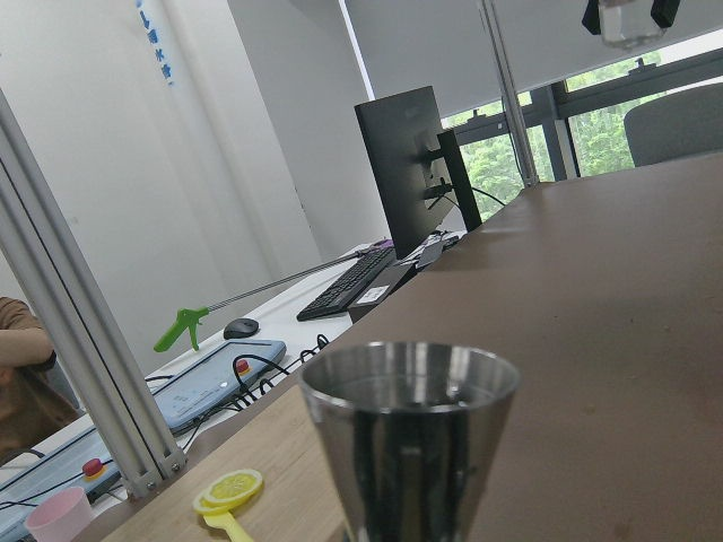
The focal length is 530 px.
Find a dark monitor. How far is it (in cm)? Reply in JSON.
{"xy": [404, 138], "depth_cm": 115.8}
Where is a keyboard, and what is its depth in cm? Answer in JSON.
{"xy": [332, 302], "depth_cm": 131.0}
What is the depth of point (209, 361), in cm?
119.4
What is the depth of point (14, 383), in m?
1.34
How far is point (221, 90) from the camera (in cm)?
250.4
